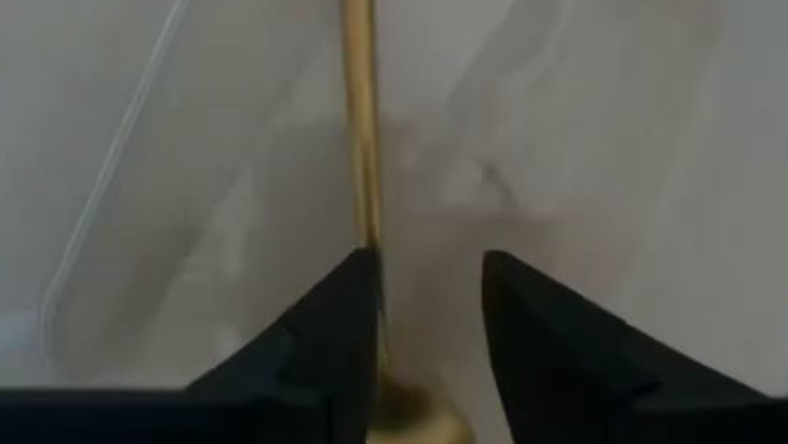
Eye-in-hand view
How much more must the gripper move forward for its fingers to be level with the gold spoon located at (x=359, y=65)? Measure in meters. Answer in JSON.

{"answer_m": 0.029}

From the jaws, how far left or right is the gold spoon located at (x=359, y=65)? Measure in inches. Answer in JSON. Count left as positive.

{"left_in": 0.6}

